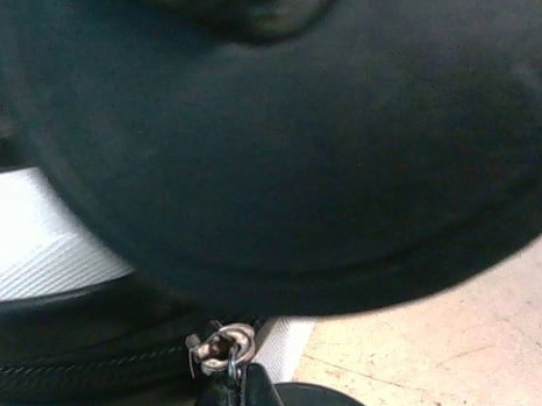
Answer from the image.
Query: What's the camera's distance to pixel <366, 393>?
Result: Roughly 213 mm.
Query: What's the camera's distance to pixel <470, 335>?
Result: Roughly 253 mm.
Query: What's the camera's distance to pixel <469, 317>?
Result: Roughly 266 mm.
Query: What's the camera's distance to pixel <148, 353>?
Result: Roughly 80 mm.
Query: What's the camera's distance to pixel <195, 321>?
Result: Roughly 82 mm.
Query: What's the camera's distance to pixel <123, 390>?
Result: Roughly 81 mm.
